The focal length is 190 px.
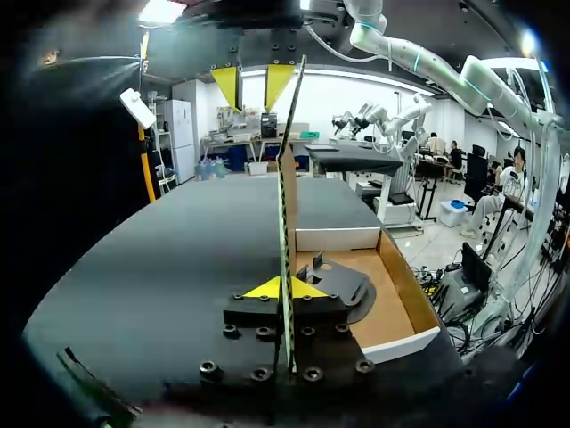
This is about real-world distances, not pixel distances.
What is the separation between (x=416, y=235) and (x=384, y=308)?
192.5 centimetres

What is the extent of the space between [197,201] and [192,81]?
4.970 metres

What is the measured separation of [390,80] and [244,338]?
5.775m

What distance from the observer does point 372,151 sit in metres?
1.650

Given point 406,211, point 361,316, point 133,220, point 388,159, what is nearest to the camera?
point 361,316

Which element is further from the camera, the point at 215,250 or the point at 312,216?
the point at 312,216

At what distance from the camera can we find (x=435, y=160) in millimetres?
1537

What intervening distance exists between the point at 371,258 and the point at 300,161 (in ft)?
14.212

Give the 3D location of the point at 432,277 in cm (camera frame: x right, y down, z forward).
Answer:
(105.6, 49.4, 99.4)

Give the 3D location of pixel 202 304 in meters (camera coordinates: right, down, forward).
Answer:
(-0.104, 0.117, 0.195)

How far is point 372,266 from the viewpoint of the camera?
25.2 centimetres

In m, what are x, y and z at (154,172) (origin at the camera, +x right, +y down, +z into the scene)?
(-0.802, -0.225, 0.925)

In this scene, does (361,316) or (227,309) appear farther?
(361,316)

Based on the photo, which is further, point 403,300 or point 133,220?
point 133,220

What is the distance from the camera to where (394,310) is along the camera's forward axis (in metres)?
0.173

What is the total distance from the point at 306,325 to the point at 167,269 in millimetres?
270

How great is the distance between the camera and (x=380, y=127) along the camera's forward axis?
50.47 inches

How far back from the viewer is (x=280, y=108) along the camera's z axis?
169.23 inches

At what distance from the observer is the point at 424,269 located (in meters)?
1.108

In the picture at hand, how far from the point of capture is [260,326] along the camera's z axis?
70mm

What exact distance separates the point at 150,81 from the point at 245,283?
5030 millimetres

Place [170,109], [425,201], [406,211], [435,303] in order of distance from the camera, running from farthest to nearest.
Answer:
[170,109], [425,201], [406,211], [435,303]

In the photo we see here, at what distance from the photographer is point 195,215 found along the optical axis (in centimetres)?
43.8
